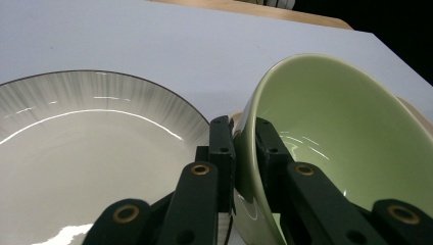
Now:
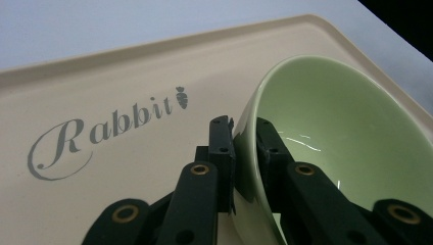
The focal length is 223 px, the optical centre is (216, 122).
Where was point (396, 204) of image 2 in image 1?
on the gripper
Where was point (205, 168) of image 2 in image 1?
on the gripper
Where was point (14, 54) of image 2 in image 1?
[232, 100]
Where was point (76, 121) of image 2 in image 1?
hidden
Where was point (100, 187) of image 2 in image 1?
hidden
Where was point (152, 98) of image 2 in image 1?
hidden
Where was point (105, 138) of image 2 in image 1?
hidden
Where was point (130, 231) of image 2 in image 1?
on the gripper
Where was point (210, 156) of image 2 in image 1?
on the gripper
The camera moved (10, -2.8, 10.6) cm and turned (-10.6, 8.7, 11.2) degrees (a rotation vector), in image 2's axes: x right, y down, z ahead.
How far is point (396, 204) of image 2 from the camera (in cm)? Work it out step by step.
Match in image 1: it moves with the camera, so can't triangulate
Estimated depth ≈ 5.8 cm
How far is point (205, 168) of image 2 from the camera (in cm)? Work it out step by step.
Match in image 1: it moves with the camera, so can't triangulate
Estimated depth ≈ 7.1 cm
